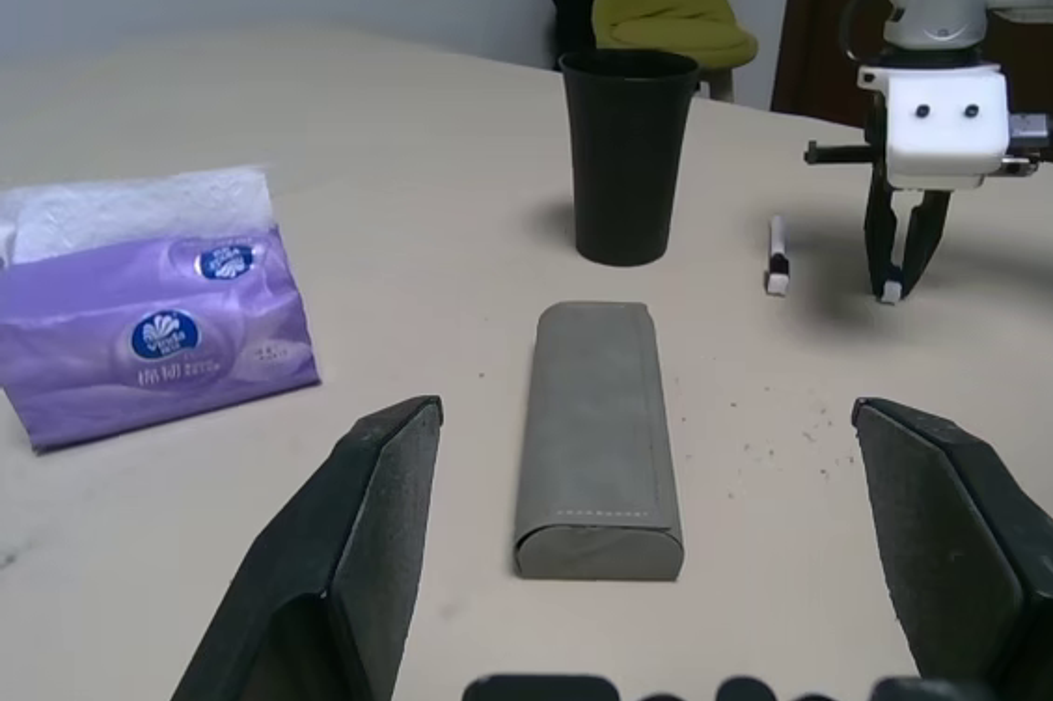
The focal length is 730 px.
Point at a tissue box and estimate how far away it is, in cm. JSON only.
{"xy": [135, 334], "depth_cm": 29.7}
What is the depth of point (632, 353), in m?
0.334
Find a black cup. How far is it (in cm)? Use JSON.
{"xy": [627, 96], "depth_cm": 39.1}
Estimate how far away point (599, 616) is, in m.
0.248
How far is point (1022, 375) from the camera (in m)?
0.375
